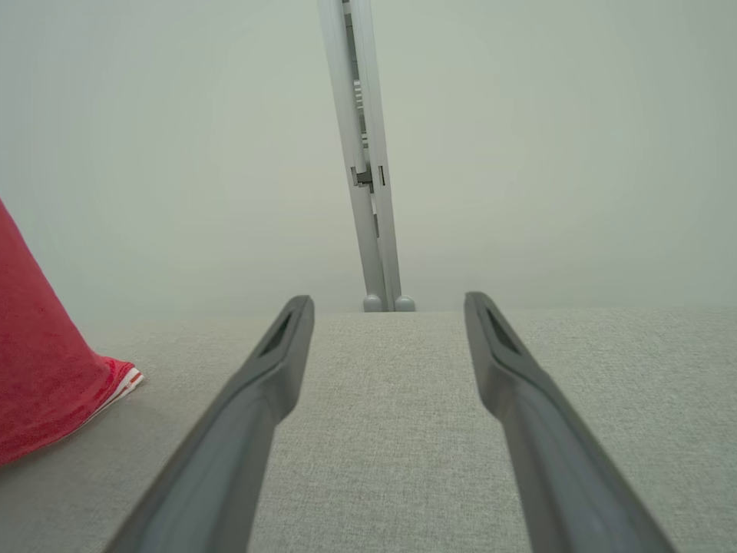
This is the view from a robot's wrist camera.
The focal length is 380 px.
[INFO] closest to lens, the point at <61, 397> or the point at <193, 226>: point at <61, 397>
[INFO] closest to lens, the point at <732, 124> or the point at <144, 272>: point at <732, 124>
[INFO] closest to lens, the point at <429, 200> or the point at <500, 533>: point at <500, 533>
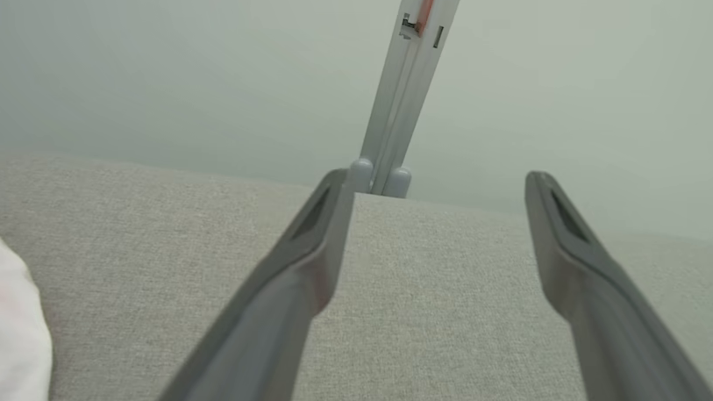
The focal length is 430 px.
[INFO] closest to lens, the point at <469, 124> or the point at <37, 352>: point at <37, 352>
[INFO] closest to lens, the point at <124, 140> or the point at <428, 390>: point at <428, 390>
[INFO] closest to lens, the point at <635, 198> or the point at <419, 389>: point at <419, 389>
